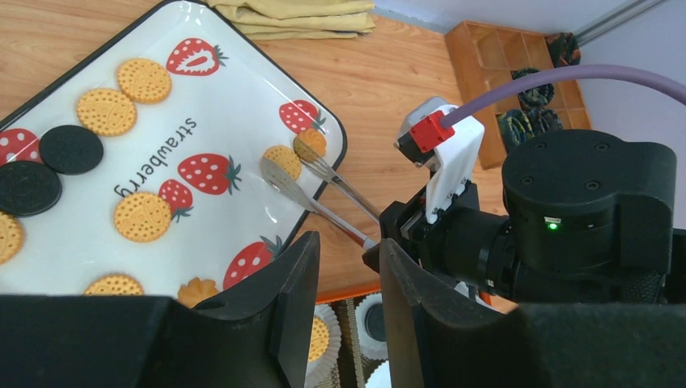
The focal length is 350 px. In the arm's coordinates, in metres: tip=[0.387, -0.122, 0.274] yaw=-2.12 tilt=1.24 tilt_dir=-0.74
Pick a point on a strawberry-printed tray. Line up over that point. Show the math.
Strawberry-printed tray: pixel (208, 131)
Where the gripper would land: (228, 278)
Offset right in the picture ≈ -0.043 m
Offset up in the picture ≈ 0.158 m
Picture right, in the arm's axes = (cos(yaw), sin(yaw)) = (cos(-2.12), sin(-2.12)) = (-0.522, -0.853)
Picture up, in the arm's axes = (-sin(yaw), cos(yaw)) = (0.853, -0.522)
Move = offset right · picture right + offset up · picture up = -0.043 · (-0.522, -0.853) + 0.158 · (0.853, -0.522) = (0.157, -0.046) m
Target = tip + move = (0.387, -0.122) + (0.157, -0.046) = (0.544, -0.168) m
Length of the move = √(0.157² + (-0.046)²) = 0.164 m
Lined up to begin with (within 0.02 m)? 0.164 ≥ 0.02, so no
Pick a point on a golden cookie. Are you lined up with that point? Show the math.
Golden cookie: pixel (144, 210)
Where the gripper would land: (228, 278)
Offset right in the picture ≈ -0.088 m
Offset up in the picture ≈ 0.058 m
Picture right, in the arm's axes = (cos(yaw), sin(yaw)) = (cos(-2.12), sin(-2.12)) = (-0.522, -0.853)
Picture up, in the arm's axes = (-sin(yaw), cos(yaw)) = (0.853, -0.522)
Move = offset right · picture right + offset up · picture up = -0.088 · (-0.522, -0.853) + 0.058 · (0.853, -0.522) = (0.095, 0.045) m
Target = tip + move = (0.387, -0.122) + (0.095, 0.045) = (0.482, -0.077) m
Length of the move = √(0.095² + 0.045²) = 0.105 m
Lined up (within 0.02 m)? 0.105 ≥ 0.02, so no
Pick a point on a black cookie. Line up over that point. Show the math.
Black cookie: pixel (69, 145)
Where the gripper would land: (228, 278)
Offset right in the picture ≈ -0.156 m
Offset up in the picture ≈ 0.107 m
Picture right, in the arm's axes = (cos(yaw), sin(yaw)) = (cos(-2.12), sin(-2.12)) = (-0.522, -0.853)
Picture up, in the arm's axes = (-sin(yaw), cos(yaw)) = (0.853, -0.522)
Move = offset right · picture right + offset up · picture up = -0.156 · (-0.522, -0.853) + 0.107 · (0.853, -0.522) = (0.173, 0.077) m
Target = tip + move = (0.387, -0.122) + (0.173, 0.077) = (0.560, -0.045) m
Length of the move = √(0.173² + 0.077²) = 0.189 m
Lined up to begin with (within 0.02 m)? 0.189 ≥ 0.02, so no
